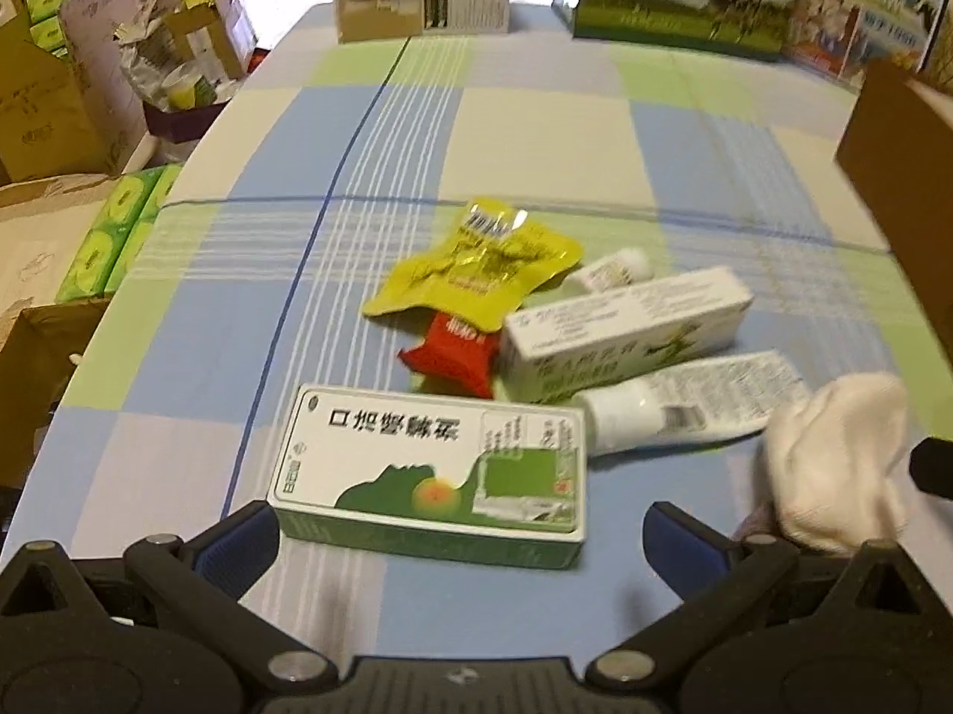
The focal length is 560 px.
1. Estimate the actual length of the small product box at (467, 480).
4.3in.
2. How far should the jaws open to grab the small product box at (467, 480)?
2.4in.
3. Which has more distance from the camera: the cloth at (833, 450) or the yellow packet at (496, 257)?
The yellow packet.
